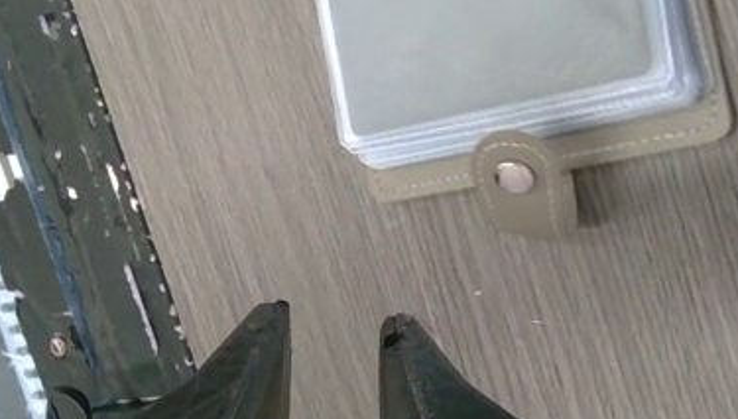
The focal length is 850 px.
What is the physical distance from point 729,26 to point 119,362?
0.270 metres

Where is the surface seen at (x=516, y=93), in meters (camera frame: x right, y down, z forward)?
(0.036, -0.028, 0.211)

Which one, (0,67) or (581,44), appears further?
(0,67)

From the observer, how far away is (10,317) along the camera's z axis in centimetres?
39.7

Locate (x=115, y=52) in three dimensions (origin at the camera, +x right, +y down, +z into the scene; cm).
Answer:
(-9.4, -5.8, 31.4)

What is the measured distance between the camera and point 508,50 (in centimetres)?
21.0

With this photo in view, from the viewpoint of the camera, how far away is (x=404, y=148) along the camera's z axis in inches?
9.28

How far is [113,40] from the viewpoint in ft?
1.027

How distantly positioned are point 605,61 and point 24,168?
0.260 meters

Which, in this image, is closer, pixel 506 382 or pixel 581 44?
pixel 581 44

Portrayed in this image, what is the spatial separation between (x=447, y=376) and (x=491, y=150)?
0.098 meters

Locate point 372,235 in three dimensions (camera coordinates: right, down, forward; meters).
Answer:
(0.001, 0.008, 0.267)

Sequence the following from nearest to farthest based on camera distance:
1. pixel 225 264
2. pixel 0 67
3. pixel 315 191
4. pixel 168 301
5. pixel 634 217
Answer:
pixel 634 217 < pixel 315 191 < pixel 225 264 < pixel 168 301 < pixel 0 67

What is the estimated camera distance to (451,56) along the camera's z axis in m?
0.219

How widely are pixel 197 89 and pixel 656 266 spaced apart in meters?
0.163

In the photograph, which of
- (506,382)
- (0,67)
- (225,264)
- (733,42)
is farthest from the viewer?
(0,67)

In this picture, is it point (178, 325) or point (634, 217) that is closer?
point (634, 217)

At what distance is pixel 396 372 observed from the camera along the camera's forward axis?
0.372 ft

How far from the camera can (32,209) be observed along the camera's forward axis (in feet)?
1.185

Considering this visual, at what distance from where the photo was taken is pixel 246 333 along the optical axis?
13.1 cm

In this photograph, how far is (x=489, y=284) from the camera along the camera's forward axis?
248 millimetres

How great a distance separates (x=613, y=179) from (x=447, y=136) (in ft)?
0.143
